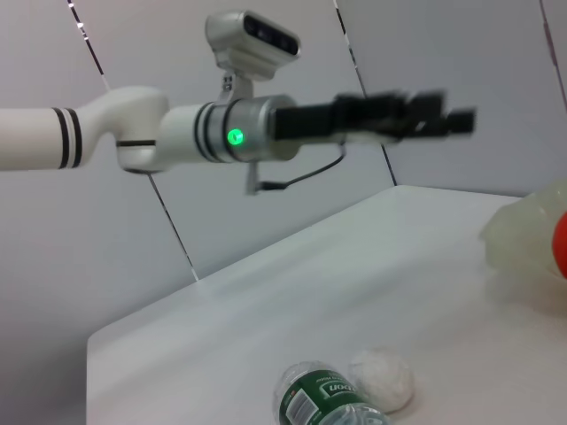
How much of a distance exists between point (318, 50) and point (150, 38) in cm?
28.1

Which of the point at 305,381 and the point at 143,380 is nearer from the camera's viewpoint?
the point at 305,381

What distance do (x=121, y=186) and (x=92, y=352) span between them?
0.830 ft

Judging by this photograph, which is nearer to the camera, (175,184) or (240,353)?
(240,353)

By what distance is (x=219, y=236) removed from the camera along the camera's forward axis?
35.74 inches

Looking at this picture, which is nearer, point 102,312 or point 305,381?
point 305,381

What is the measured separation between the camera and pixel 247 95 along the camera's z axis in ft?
1.666

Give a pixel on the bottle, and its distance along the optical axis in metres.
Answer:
(332, 402), 0.350 metres

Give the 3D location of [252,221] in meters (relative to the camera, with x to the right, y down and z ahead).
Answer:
(-0.065, 0.014, 0.924)

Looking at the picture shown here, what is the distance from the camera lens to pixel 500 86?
0.675 m

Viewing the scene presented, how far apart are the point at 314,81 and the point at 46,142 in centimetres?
54.0

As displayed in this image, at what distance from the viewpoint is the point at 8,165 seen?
48.5 cm

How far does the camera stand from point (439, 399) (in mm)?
402

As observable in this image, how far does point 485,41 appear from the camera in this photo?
0.664m

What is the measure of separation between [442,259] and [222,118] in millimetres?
313

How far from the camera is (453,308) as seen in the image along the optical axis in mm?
516

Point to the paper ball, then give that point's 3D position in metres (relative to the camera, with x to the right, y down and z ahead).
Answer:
(382, 379), at (0.071, 0.128, 0.416)

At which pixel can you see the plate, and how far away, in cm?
(523, 240), 52.3 cm

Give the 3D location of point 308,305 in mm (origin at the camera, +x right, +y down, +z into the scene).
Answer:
(23, 111, 642)

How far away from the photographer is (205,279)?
887 millimetres
